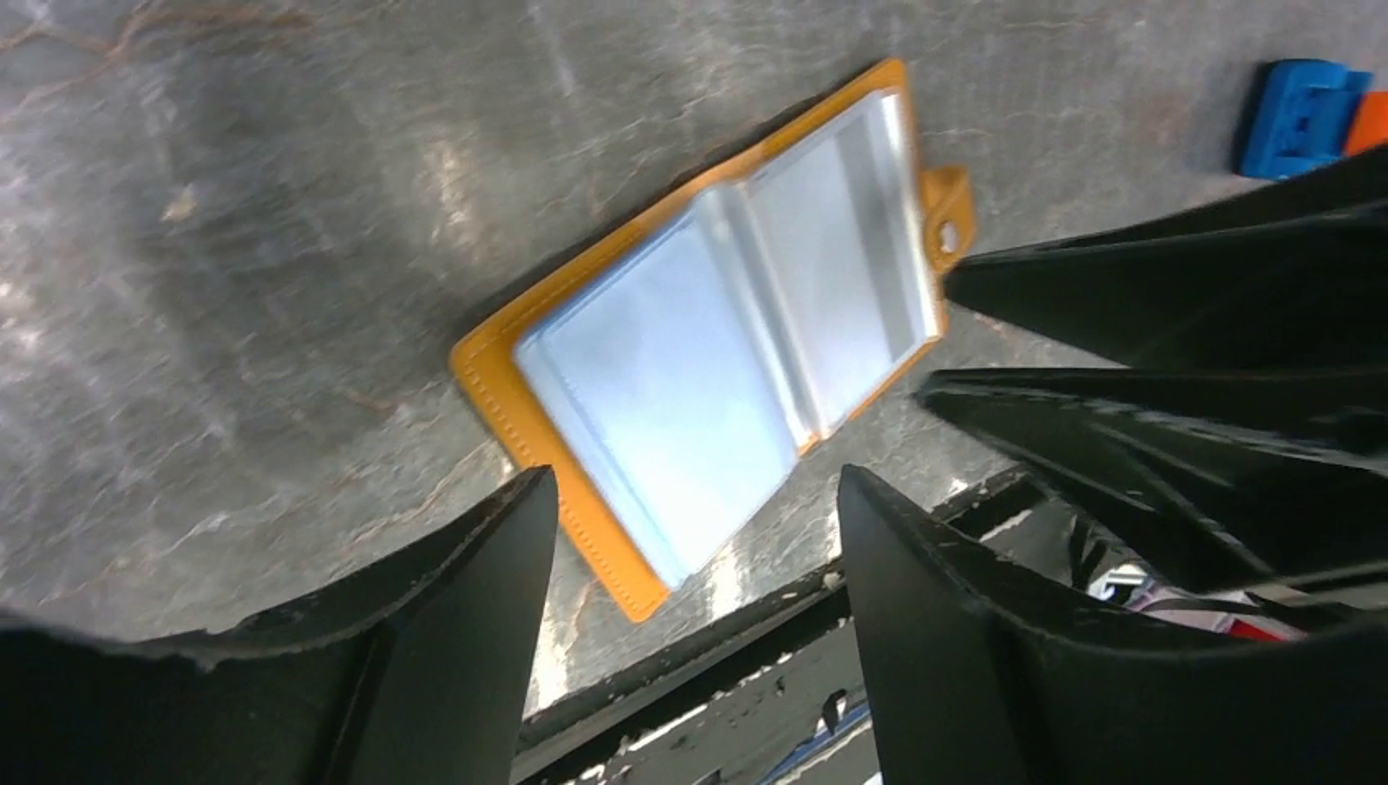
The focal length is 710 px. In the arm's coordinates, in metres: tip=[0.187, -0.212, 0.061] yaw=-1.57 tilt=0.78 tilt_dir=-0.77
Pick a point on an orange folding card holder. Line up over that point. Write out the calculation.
Orange folding card holder: pixel (483, 367)
Spot straight below the gripper: (606, 422)
Offset right in the picture ~ -0.028 m
Offset up in the picture ~ 0.019 m
Picture right, in the arm's axes = (cos(yaw), sin(yaw)) = (cos(-1.57), sin(-1.57)) = (0.001, -1.000)
Picture up, in the arm's axes = (-sin(yaw), cos(yaw)) = (1.000, 0.001)
Move = offset right * picture right + offset up * picture up = -0.028 * (0.001, -1.000) + 0.019 * (1.000, 0.001) = (0.019, 0.028) m
New position = tip + move = (0.187, -0.212) + (0.019, 0.028) = (0.206, -0.184) m
Distance to move = sqrt(0.019**2 + 0.028**2) = 0.034 m
Lined up before the move (within 0.02 m)? 0.034 >= 0.02, so no
